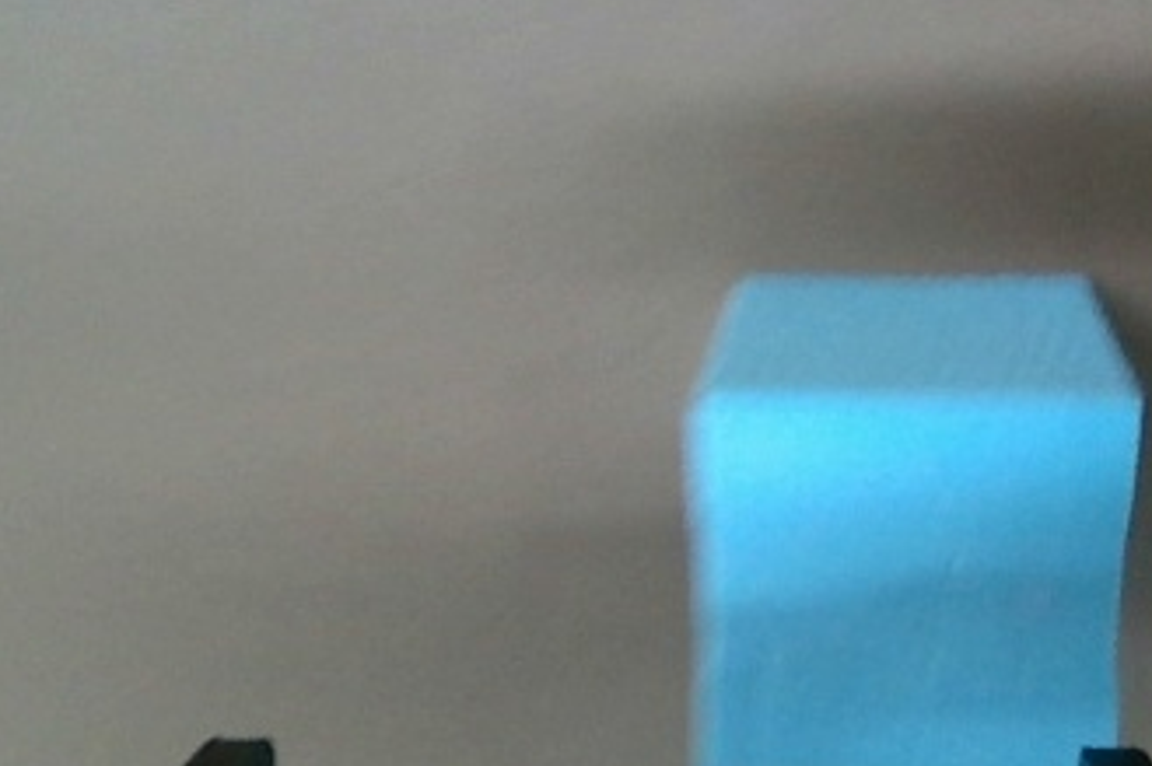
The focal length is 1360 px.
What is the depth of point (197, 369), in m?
0.249
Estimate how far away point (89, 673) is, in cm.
27.1
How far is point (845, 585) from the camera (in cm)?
16.7
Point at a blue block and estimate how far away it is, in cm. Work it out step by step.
Pixel: (908, 445)
Endpoints: (695, 545), (1125, 545)
Size in the image = 1125 - 695 = 430 px
Physical size ~ 5.3 cm
Distance from the camera = focal length * physical size / size in the image = 1360 * 5.3 / 430 = 16.8 cm
